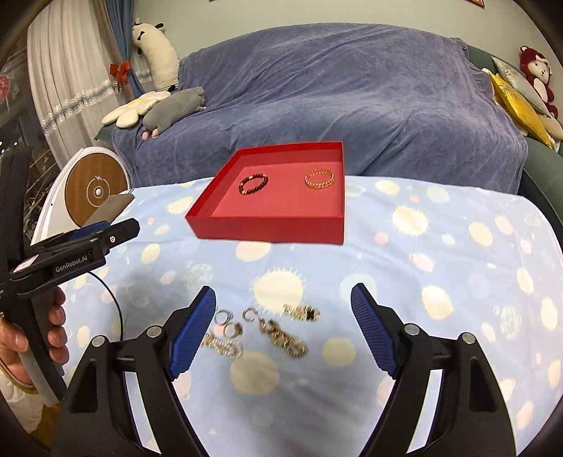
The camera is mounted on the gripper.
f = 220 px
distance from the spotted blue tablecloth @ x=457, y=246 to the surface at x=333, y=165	29.1 centimetres
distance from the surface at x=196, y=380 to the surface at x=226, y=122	95.7 centimetres
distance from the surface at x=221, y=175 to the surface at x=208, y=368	34.5 centimetres
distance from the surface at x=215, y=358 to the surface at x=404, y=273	24.6 centimetres
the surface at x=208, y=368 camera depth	19.4 centimetres
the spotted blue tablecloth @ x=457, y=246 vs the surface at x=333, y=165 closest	the spotted blue tablecloth @ x=457, y=246
